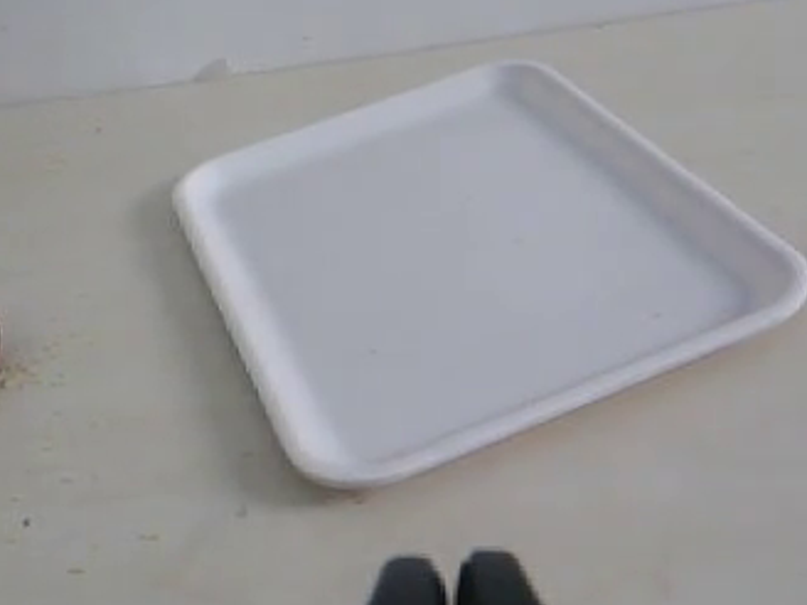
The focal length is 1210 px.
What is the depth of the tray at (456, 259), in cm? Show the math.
Real size ≈ 19.5 cm
Edge pixels: (240, 347), (679, 167)
Apparent size = sqrt((679 - 240)^2 + (347 - 167)^2) = 474 px
Distance = focal length * real size / apparent size = 1210 * 19.5 / 474 = 49.8 cm
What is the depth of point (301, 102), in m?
0.645
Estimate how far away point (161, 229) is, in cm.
56.0
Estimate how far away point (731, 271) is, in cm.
45.2
